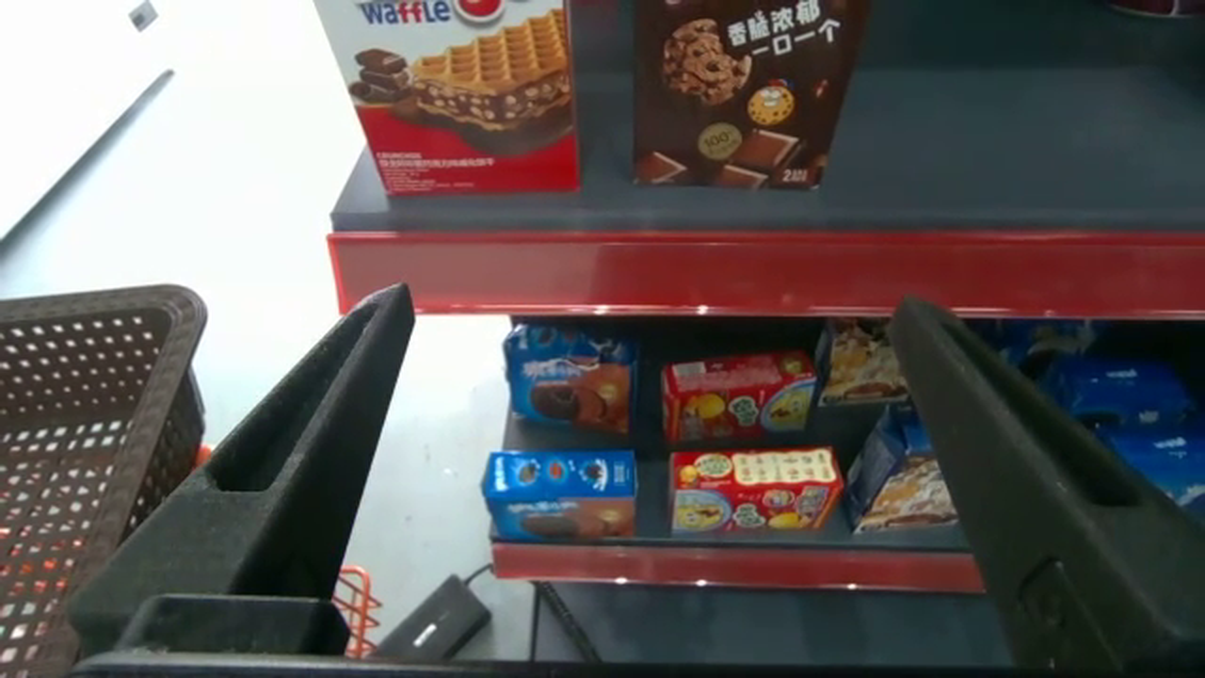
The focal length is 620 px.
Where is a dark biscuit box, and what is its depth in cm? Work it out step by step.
Location: (742, 59)
Edge pixels: (637, 95), (842, 95)
Size in pixels = 842 − 637 = 205 px
True size ≈ 8.0 cm
Depth = focal length × true size / size in pixels = 620 × 8.0 / 205 = 24.2 cm
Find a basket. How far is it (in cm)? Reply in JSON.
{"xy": [102, 413], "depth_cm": 35.4}
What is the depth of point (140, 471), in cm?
25.8
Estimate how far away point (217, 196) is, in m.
1.837
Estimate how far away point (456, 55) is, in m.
0.231
